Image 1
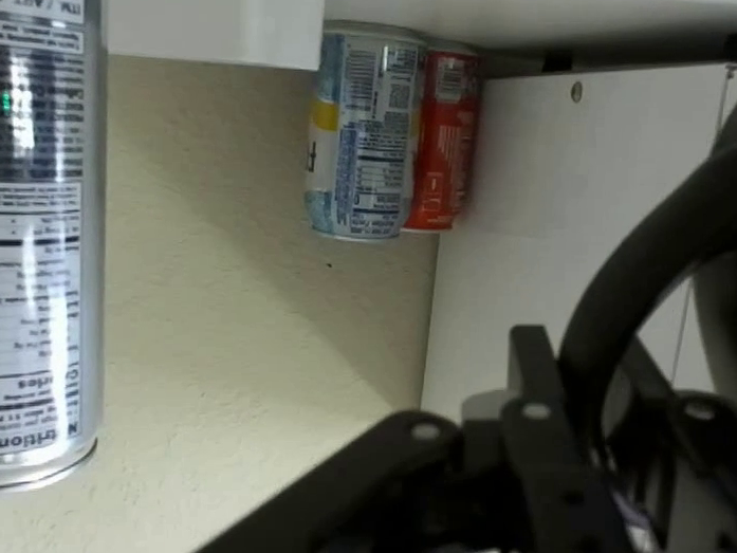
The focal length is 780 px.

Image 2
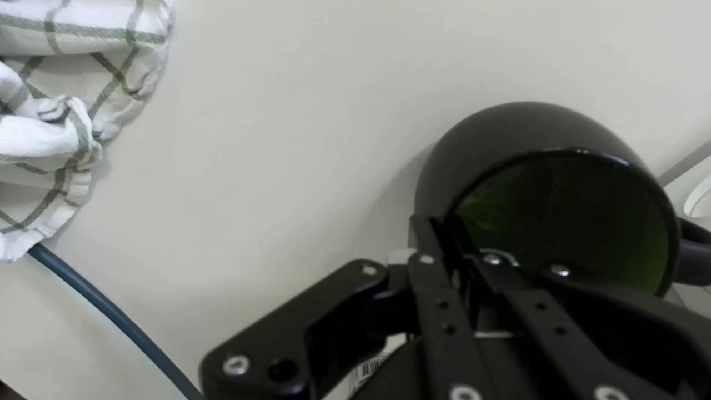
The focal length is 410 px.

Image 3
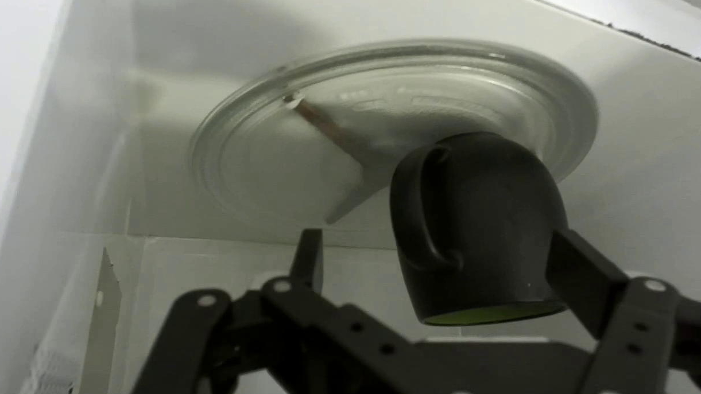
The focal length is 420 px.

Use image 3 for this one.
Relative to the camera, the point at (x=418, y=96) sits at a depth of 0.23 m.
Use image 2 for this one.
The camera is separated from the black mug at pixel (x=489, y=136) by 0.17 m.
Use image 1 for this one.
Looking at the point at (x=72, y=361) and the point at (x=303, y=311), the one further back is the point at (x=303, y=311).
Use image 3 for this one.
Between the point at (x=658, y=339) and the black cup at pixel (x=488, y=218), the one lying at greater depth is the black cup at pixel (x=488, y=218).
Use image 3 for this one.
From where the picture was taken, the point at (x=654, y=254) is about 0.30 m away.
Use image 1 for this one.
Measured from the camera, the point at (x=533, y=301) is 0.43 m away.
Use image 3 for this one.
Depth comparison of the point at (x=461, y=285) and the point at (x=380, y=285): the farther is the point at (x=380, y=285).
